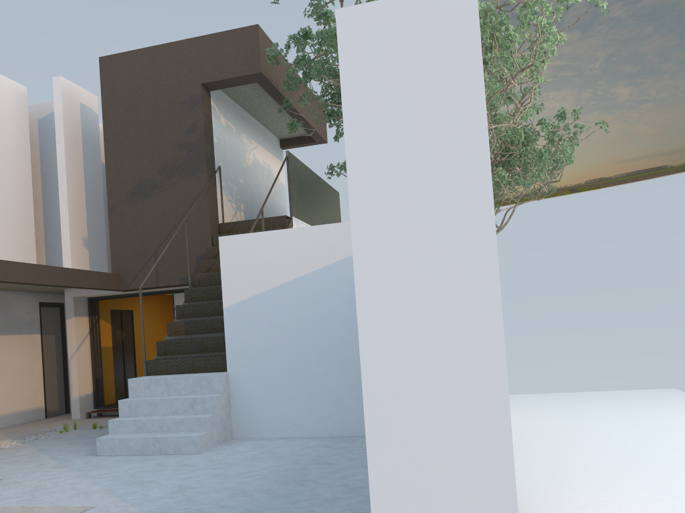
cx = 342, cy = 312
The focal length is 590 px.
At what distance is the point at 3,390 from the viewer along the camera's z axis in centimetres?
935

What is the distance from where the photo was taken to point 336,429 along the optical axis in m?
6.21

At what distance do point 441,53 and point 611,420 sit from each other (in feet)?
31.3

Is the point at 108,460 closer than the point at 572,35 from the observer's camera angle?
Yes

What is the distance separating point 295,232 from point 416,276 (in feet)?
14.7

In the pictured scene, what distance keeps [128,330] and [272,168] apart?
424 centimetres

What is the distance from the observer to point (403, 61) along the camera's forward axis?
2014mm

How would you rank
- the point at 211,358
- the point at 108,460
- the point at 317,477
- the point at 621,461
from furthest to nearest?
the point at 621,461
the point at 211,358
the point at 108,460
the point at 317,477

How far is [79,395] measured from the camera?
32.3 ft

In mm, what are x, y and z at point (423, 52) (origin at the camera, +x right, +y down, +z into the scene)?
(275, -880, 1997)

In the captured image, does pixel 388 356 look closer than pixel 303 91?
Yes

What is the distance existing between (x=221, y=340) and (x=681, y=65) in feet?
51.4

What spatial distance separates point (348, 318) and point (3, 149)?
721 cm

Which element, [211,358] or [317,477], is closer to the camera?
[317,477]

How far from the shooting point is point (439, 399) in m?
1.97

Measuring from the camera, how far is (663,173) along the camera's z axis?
1642 cm

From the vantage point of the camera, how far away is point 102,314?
1057 cm

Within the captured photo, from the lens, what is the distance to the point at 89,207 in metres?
10.5

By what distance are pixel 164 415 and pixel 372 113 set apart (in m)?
5.04

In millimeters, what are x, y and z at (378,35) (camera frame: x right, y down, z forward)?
(126, -957, 2037)

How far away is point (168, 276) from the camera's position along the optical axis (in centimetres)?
910

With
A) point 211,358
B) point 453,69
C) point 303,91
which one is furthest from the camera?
point 303,91

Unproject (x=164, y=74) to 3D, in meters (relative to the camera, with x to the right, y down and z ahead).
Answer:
(-2.76, -3.69, 9.15)
